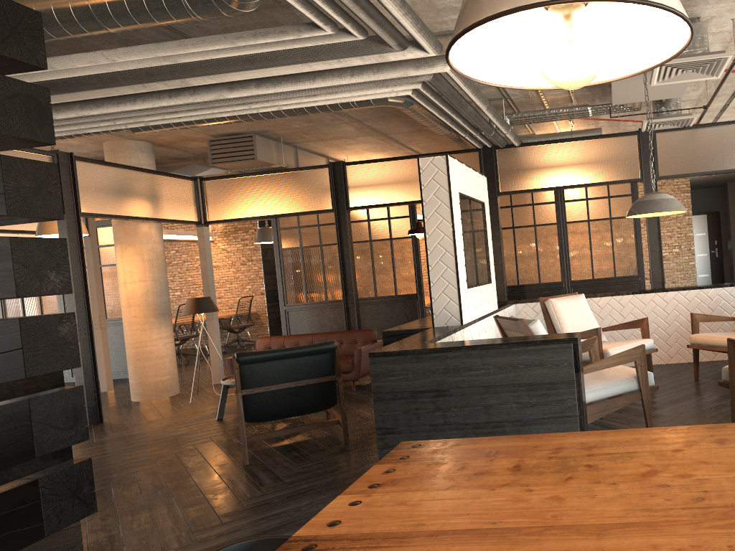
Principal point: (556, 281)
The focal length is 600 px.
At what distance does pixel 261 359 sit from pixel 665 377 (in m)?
3.62

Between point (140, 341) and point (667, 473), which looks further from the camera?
point (140, 341)

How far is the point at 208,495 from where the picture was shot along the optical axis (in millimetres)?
3657

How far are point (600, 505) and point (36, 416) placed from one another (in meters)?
3.13

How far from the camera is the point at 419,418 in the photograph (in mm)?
3335

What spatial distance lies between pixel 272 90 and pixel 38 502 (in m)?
3.00

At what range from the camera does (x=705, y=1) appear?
4.51m

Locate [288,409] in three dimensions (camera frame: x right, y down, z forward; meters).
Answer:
(-2.01, 0.96, 4.47)

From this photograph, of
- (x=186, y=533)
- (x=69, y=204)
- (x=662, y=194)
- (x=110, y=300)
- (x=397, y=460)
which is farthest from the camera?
(x=110, y=300)

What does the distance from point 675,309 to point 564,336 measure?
3.51 meters

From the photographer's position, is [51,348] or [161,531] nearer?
[51,348]

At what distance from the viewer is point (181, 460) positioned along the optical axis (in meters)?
4.45

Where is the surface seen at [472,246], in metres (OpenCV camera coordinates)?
(-0.71, -0.29, 5.02)

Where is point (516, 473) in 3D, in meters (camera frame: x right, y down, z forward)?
(-0.09, 0.43, 1.32)

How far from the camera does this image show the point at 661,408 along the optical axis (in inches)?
187

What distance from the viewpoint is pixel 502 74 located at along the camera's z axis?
101 cm

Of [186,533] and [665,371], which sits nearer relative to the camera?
[186,533]

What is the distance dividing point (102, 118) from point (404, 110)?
2.37 metres

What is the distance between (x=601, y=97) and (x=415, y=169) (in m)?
2.49

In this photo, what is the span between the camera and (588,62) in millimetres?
848

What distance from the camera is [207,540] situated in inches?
118

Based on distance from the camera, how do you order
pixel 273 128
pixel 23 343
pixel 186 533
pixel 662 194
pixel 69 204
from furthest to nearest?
pixel 273 128, pixel 69 204, pixel 662 194, pixel 186 533, pixel 23 343

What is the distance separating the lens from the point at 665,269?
12019 millimetres
